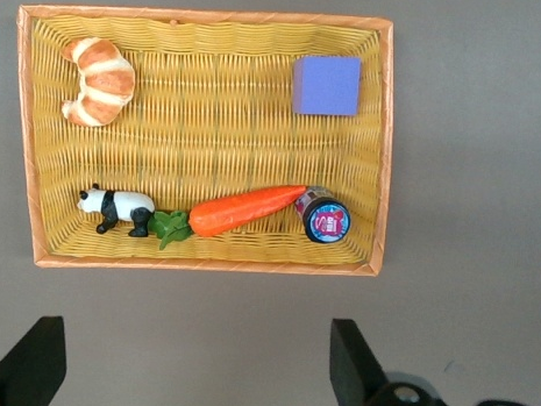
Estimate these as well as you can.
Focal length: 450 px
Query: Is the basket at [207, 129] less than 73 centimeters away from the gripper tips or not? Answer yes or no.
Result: yes
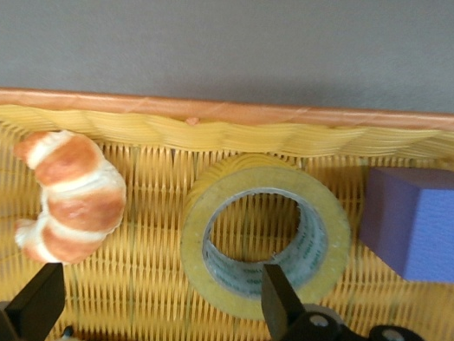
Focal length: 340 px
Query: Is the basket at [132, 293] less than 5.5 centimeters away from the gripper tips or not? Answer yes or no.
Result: no
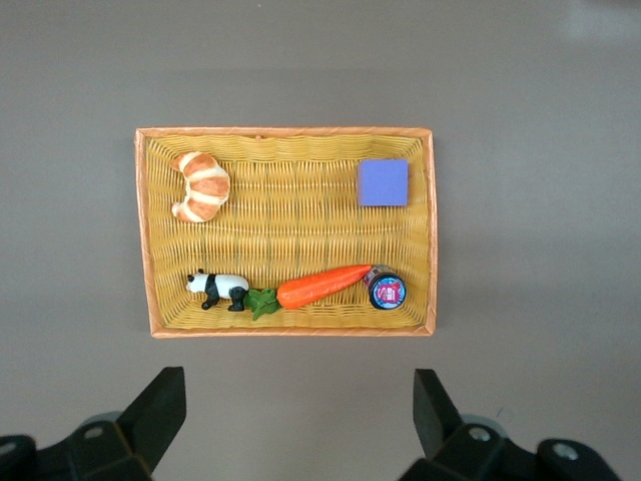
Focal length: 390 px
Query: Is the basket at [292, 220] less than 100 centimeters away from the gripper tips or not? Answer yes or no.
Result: yes
